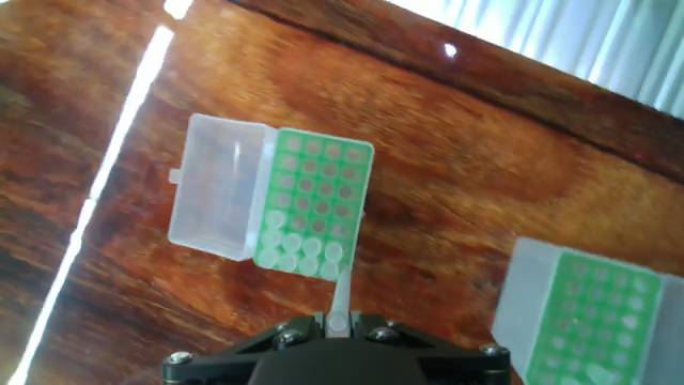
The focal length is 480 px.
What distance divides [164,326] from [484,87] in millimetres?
460

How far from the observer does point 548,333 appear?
0.43 m

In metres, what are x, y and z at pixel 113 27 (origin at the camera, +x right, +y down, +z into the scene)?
(-0.257, -0.179, 0.539)

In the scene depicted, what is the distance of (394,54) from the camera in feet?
1.78

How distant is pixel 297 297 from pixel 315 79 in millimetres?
251

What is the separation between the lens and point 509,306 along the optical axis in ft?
1.72

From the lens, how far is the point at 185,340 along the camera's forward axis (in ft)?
1.85

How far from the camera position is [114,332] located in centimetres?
56.4

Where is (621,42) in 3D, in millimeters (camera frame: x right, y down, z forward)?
(312, -164, 547)

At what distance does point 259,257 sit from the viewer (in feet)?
1.37

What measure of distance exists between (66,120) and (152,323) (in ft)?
0.82

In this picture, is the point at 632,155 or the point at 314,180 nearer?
the point at 314,180

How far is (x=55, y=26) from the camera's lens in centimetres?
53.9

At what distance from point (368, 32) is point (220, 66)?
170 millimetres

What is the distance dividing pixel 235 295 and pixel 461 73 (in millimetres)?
362

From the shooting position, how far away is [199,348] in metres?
0.56

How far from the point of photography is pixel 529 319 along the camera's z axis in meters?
0.46

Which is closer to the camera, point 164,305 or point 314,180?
point 314,180

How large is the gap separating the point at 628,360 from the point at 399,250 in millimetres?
243

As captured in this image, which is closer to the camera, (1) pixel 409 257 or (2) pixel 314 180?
(2) pixel 314 180

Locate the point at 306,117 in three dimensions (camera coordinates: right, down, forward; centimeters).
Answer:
(-4.4, -8.1, 54.7)
